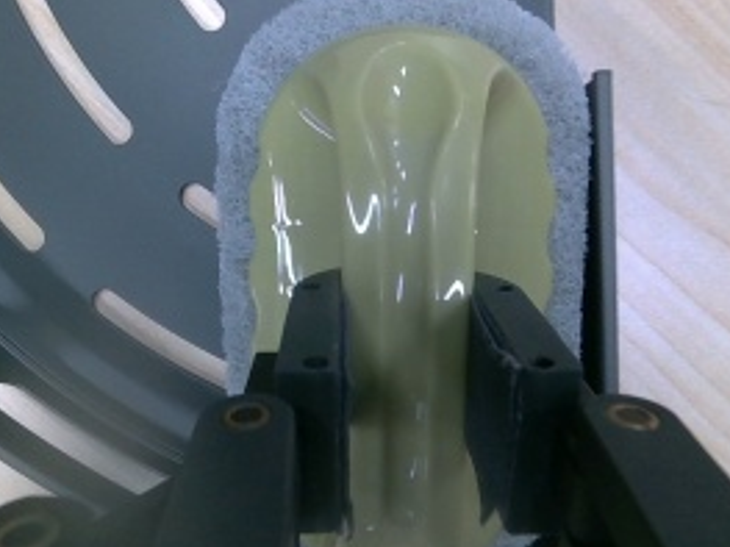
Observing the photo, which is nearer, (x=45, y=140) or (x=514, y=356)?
(x=514, y=356)

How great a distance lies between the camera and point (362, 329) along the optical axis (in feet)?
0.310

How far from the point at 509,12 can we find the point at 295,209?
2.09 inches

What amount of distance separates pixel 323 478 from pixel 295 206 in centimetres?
5.5

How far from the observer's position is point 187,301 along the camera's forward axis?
0.568 feet

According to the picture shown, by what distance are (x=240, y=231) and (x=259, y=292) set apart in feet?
0.045

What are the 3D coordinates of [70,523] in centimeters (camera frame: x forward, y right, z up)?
(5.8, -2.9, -2.5)

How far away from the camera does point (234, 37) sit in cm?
16.7

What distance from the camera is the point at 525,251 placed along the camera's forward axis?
0.118 m

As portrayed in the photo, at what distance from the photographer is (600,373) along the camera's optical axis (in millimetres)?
115

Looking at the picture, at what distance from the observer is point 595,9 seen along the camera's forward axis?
0.536 feet

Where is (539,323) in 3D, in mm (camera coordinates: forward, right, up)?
(87, 25, -7)

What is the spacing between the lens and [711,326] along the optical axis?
0.562 ft

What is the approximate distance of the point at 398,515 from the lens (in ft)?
0.314

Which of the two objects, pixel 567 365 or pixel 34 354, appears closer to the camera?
pixel 567 365

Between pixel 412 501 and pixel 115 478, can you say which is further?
pixel 115 478

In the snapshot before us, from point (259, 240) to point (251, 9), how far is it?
8.0 cm

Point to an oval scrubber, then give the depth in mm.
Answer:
(398, 162), 93 mm
